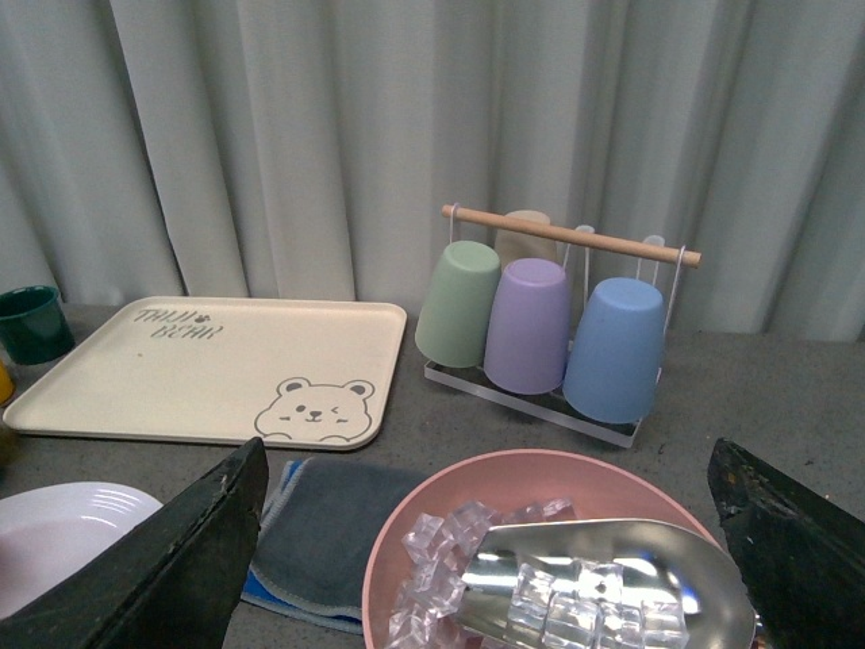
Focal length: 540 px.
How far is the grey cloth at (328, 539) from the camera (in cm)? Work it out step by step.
Physical span ≈ 12.6 cm
Opposite edges: (302, 618), (354, 463)
Span in the image = √((354 - 302)² + (618 - 463)²) = 163 px
Distance = focal length × physical span / span in the image = 540 × 12.6 / 163 = 41.7 cm
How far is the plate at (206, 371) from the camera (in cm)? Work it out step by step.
Physical span ≈ 38.7 cm
Opposite edges: (61, 362), (390, 378)
Span in the image = √((390 - 61)² + (378 - 362)²) = 329 px
Distance = focal length × physical span / span in the image = 540 × 38.7 / 329 = 63.5 cm
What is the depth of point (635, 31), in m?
0.557
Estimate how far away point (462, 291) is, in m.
0.481
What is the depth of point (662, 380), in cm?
59.6
